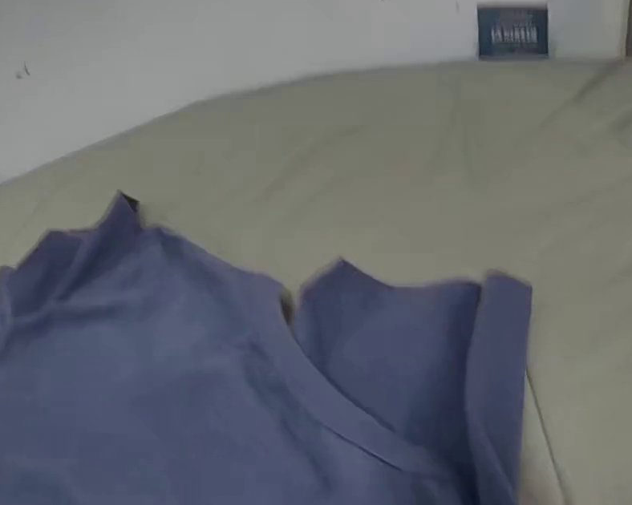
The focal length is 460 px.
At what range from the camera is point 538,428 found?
0.182 meters

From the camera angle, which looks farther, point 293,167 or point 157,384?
point 293,167

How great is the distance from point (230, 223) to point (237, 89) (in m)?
0.805

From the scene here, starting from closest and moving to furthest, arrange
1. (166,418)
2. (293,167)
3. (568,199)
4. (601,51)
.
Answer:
(166,418)
(568,199)
(293,167)
(601,51)

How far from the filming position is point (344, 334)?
25.4 centimetres

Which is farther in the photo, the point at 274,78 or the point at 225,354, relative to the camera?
the point at 274,78

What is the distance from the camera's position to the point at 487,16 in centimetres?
98.9

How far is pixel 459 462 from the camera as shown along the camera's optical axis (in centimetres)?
17.2

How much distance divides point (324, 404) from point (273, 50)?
3.415ft

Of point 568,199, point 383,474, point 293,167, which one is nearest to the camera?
point 383,474

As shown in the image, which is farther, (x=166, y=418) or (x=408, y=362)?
(x=166, y=418)

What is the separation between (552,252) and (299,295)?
17.5 centimetres

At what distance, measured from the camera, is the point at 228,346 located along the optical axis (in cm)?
27.3

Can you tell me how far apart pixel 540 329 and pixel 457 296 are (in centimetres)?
5.3

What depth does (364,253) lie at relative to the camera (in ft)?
1.105

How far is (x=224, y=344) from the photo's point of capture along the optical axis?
0.277 m

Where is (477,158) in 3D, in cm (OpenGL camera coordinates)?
(15.5, 9.9, -43.6)

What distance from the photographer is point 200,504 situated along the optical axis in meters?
0.196

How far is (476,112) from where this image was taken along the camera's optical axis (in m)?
0.557

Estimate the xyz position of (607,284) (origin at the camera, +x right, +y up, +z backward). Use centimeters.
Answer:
(18.3, -1.5, -24.8)

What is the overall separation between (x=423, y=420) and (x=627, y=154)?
37.3 centimetres

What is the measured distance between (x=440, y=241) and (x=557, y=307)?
105mm

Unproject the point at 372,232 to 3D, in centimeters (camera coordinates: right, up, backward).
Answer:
(4.4, 1.6, -35.9)
